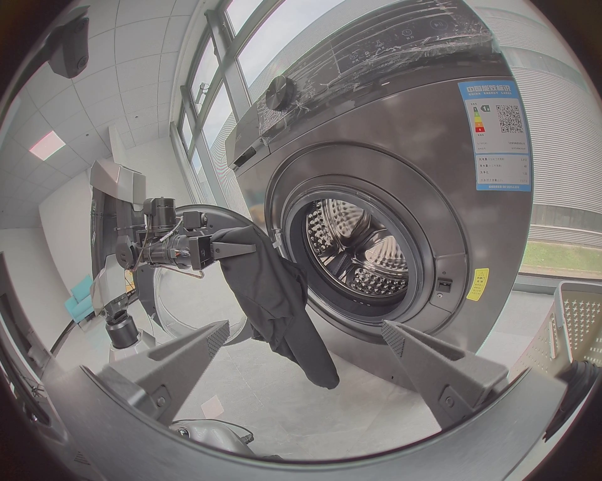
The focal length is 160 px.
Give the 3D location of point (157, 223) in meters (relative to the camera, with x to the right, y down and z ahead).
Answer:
(-0.256, -0.030, 0.232)

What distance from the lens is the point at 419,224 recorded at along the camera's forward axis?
7.22 inches

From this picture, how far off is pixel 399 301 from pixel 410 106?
335mm

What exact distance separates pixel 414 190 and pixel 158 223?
397 millimetres

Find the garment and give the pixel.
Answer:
[276,300]

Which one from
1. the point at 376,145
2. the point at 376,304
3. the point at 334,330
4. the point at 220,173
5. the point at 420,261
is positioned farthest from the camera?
the point at 220,173

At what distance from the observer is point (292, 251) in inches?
16.95

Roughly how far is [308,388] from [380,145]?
0.726 metres

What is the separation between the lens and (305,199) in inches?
11.93

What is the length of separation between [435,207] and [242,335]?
22.03 inches

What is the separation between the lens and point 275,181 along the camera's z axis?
0.338 m

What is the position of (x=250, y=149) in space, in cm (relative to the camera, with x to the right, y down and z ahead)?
(-11.2, -20.4, 32.8)

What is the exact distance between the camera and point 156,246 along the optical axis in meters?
0.237

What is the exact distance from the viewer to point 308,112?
197 millimetres

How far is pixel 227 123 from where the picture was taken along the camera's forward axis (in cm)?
141.2

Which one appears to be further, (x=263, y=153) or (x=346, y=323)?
(x=346, y=323)

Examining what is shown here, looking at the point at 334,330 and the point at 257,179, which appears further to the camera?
the point at 334,330

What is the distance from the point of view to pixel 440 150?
12.3cm
